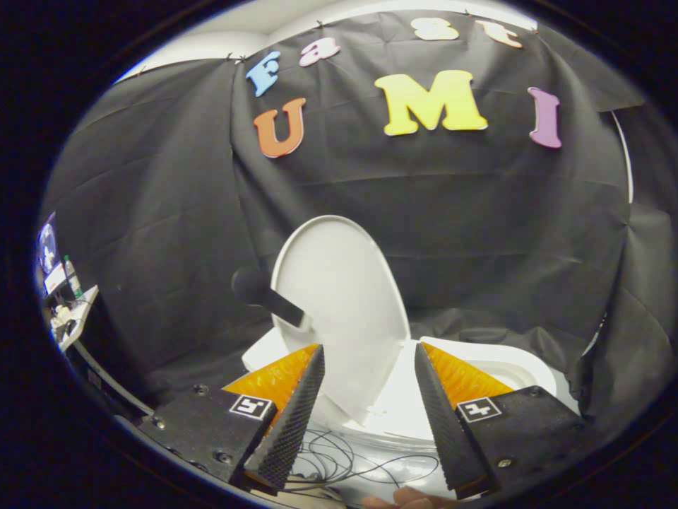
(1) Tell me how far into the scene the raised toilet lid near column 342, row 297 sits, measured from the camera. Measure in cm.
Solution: approx. 38.2 cm
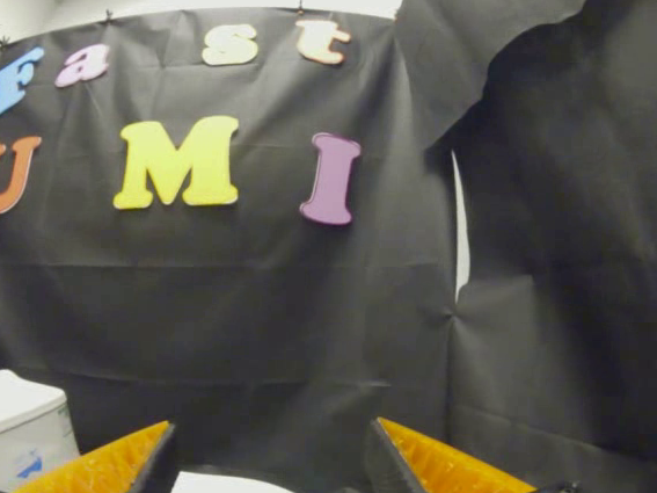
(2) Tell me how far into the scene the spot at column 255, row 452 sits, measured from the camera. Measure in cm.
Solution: approx. 94.9 cm
